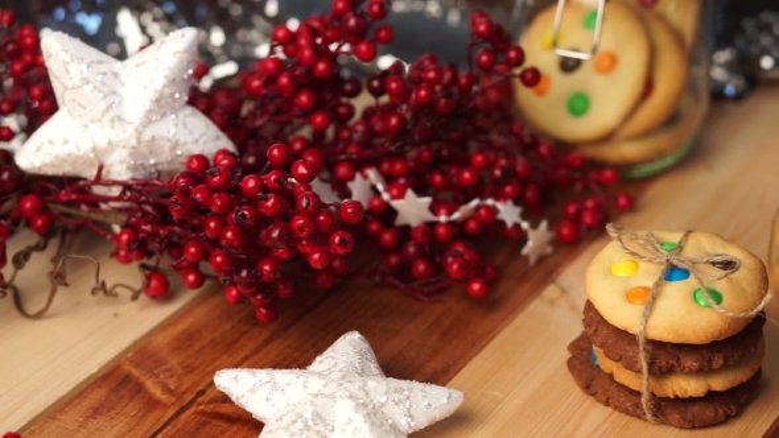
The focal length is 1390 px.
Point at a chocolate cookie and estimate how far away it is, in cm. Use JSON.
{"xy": [662, 405], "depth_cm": 47.7}
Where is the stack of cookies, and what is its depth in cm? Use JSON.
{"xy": [674, 333], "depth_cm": 45.4}
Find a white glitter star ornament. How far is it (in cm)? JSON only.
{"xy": [120, 112], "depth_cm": 52.3}
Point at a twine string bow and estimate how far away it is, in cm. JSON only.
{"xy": [667, 265], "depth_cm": 47.0}
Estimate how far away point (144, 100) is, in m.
0.523
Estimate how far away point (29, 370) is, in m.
0.508
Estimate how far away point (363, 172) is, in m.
0.555
